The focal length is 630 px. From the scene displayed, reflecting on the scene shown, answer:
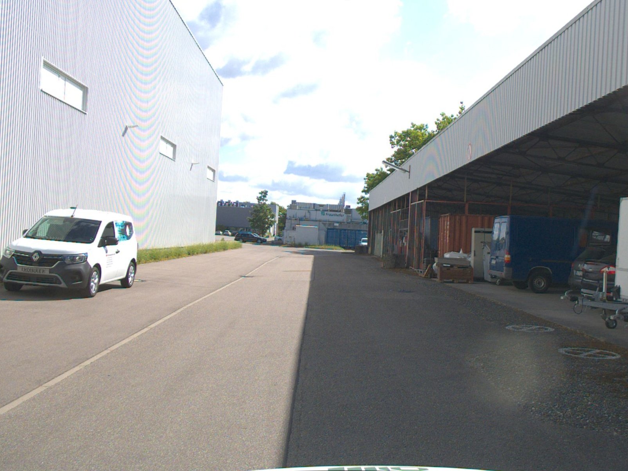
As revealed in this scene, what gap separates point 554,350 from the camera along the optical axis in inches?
348

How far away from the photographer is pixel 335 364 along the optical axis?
786cm

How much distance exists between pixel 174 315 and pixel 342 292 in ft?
20.6

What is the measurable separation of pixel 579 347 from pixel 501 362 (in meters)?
1.89

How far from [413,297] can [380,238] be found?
113 ft

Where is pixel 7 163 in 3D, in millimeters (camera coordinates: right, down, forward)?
(-9297, -2077, 19720)

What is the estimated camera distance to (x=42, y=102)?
71.4ft

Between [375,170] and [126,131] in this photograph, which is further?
[375,170]

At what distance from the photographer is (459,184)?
36916mm

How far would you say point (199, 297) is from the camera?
15.7m

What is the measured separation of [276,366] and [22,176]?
631 inches

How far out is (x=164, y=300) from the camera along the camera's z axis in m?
14.5

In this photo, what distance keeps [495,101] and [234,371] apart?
12698 mm

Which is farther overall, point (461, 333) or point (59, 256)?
point (59, 256)

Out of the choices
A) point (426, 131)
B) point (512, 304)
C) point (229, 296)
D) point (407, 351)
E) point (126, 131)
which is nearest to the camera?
point (407, 351)

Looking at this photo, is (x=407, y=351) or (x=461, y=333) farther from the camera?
(x=461, y=333)

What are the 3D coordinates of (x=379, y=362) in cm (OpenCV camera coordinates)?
(82, 150, 782)

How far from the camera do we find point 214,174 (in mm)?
58197

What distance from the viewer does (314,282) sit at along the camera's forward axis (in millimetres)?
21190

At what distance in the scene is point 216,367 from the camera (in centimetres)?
748

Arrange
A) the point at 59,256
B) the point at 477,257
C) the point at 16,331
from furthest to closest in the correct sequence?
1. the point at 477,257
2. the point at 59,256
3. the point at 16,331

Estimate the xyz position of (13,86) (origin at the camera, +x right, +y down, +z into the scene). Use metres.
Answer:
(-9.19, -4.36, 19.86)

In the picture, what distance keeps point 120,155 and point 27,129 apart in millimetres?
9769
